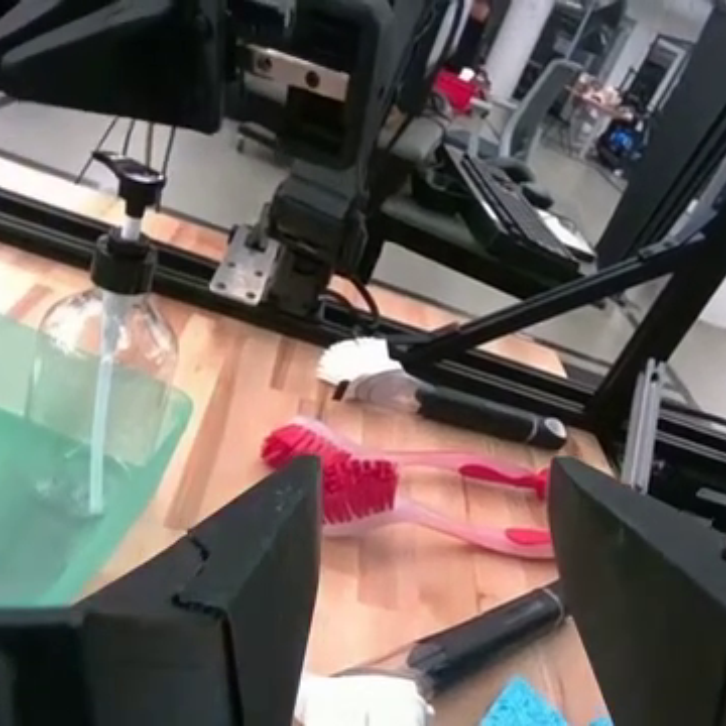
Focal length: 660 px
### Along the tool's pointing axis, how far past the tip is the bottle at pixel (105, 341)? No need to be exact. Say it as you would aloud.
two hundred thirty-one millimetres

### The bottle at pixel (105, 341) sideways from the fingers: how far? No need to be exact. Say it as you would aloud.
left by one hundred fifty-five millimetres

